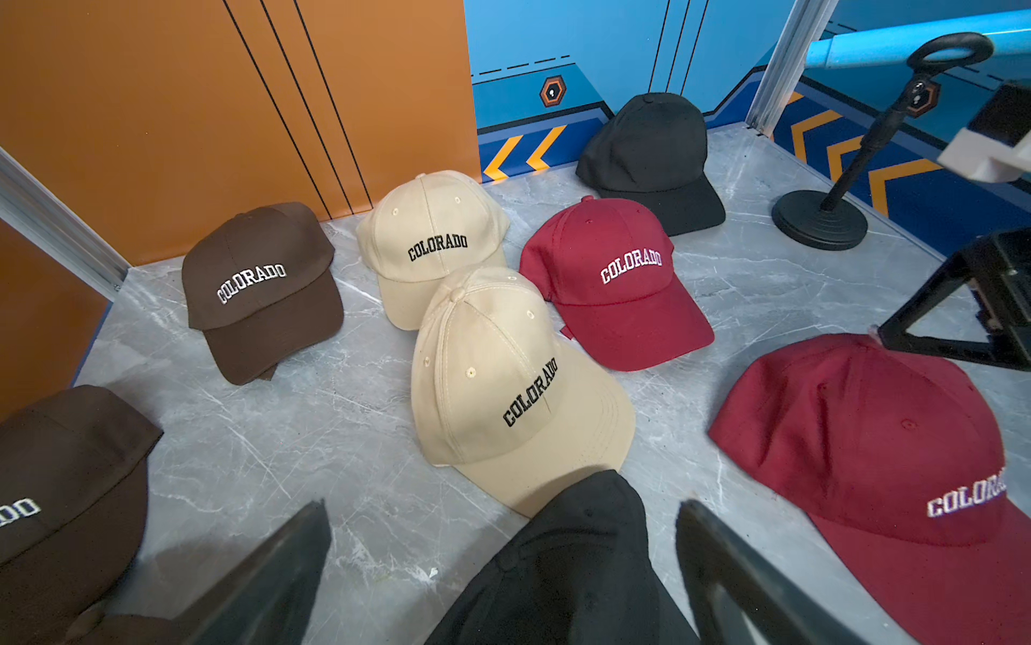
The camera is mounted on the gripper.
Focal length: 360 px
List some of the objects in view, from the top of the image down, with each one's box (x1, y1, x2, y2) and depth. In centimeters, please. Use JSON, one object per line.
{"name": "blue tube", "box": [805, 10, 1031, 69], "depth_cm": 39.4}
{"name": "beige cap", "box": [357, 170, 509, 330], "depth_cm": 45.6}
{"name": "black round-base stand", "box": [772, 190, 868, 250], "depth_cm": 52.4}
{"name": "dark red cap", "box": [520, 196, 714, 371], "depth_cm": 41.0}
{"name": "dark brown cap", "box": [182, 203, 344, 385], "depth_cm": 43.5}
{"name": "beige cap", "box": [411, 266, 635, 517], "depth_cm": 32.3}

